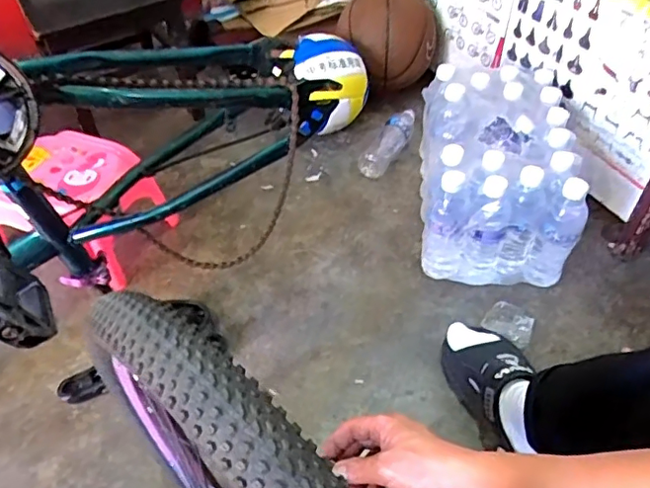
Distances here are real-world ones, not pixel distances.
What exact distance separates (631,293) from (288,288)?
0.585 m

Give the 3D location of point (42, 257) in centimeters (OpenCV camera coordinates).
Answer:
(-34.4, 1.6, 67.9)

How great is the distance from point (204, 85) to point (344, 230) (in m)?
0.522

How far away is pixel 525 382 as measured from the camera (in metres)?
0.741

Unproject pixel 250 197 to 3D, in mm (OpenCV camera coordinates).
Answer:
(-154, -97, 1152)

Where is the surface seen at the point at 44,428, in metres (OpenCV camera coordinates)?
(-0.420, 0.276, 0.835)

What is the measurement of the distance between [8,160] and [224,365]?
34.9cm

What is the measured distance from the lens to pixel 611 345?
89.5 centimetres

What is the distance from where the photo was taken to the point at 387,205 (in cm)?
111.8

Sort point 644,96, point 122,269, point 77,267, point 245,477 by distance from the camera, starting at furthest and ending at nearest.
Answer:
point 122,269 > point 644,96 > point 77,267 > point 245,477

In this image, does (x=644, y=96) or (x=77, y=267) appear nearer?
(x=77, y=267)

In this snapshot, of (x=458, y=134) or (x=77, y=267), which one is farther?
(x=458, y=134)

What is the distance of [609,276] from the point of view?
3.160 ft

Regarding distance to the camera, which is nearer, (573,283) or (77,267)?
(77,267)

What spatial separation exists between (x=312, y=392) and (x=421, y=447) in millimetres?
400

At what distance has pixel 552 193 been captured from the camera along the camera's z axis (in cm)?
86.4

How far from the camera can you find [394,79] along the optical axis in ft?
4.183

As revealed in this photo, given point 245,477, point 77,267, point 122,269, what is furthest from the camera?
point 122,269

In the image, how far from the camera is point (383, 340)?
3.022ft

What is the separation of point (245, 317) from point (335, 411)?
0.739ft

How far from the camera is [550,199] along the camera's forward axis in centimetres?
87.0

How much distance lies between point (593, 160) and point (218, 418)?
0.956 m

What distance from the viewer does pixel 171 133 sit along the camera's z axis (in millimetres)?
1306
